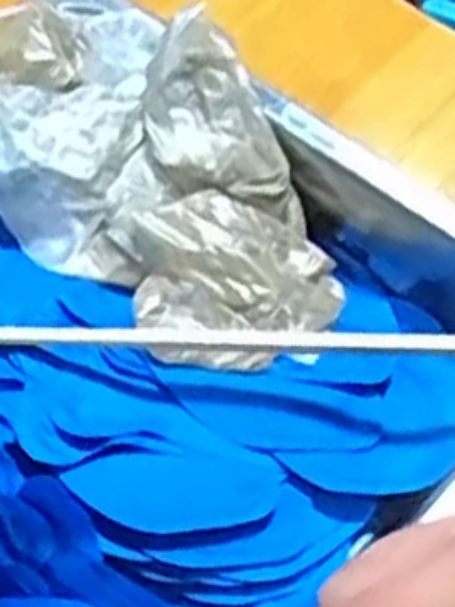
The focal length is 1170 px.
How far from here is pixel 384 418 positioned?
0.416m

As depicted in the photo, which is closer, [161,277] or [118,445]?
[118,445]

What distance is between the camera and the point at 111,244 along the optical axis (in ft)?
1.450

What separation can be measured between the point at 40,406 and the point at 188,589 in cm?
7.9

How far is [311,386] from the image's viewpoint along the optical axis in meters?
0.418

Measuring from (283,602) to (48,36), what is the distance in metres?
0.240

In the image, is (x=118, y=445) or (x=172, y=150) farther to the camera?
(x=172, y=150)

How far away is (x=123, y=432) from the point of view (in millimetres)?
390

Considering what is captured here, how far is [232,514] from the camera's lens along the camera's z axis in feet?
1.276

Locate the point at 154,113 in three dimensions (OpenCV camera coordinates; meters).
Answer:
(-0.029, -0.072, 0.462)

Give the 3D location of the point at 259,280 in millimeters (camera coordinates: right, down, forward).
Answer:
(11, -8, 428)

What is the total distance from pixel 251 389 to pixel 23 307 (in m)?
0.088

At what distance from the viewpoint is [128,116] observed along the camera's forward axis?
1.529ft

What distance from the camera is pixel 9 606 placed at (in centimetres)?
34.7

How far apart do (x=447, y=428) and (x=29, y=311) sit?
0.154m

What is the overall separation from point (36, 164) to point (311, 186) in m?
0.106

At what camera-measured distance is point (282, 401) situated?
1.351ft

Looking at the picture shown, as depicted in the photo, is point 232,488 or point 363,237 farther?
point 363,237

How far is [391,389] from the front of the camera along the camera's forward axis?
1.396 feet

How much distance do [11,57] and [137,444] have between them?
17.1 centimetres

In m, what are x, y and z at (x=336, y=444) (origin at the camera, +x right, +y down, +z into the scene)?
(0.038, 0.049, 0.407)
